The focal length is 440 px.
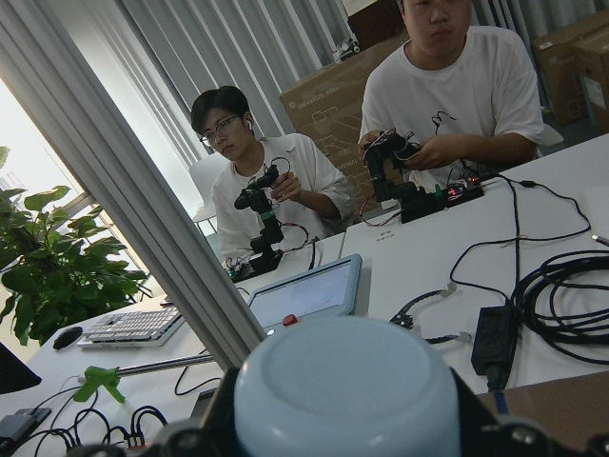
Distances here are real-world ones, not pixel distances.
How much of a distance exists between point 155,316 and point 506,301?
92.9cm

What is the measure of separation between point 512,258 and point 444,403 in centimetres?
74.4

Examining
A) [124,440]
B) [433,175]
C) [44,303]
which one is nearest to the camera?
[124,440]

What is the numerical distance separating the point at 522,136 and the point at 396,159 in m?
0.399

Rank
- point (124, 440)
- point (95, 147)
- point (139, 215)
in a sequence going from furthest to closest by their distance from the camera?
1. point (124, 440)
2. point (139, 215)
3. point (95, 147)

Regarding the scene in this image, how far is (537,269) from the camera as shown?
70.2 cm

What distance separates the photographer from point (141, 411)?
0.818 meters

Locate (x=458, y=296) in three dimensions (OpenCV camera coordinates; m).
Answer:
(0.262, 0.117, 0.764)

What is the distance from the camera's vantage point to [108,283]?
2862 mm

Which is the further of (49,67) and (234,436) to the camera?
(49,67)

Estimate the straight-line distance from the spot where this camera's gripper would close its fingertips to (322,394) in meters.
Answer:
0.052

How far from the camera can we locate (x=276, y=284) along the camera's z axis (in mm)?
1052

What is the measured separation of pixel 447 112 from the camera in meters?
1.276

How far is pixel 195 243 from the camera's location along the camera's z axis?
0.446 metres

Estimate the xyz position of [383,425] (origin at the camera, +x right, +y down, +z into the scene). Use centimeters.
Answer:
(1.8, 4.6, 10.3)

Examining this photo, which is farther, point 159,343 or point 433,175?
point 433,175

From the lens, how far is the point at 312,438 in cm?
9.8

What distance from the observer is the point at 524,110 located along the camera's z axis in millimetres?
1257

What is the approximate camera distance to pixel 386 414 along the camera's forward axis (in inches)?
4.16

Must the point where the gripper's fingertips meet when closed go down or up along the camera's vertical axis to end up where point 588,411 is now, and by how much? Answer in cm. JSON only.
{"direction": "down", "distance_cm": 11.9}

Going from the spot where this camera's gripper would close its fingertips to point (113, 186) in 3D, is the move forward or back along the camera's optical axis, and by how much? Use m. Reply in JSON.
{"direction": "forward", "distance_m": 0.253}

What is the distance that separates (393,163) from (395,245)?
26.8 centimetres

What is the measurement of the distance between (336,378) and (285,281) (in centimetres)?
92.4

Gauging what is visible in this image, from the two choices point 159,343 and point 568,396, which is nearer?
point 568,396

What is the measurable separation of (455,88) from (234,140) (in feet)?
2.271

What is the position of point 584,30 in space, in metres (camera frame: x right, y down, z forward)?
(1.598, -1.135, 2.523)

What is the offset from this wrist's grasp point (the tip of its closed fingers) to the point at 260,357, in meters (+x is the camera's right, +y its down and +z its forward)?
(-0.025, -0.020, -0.032)
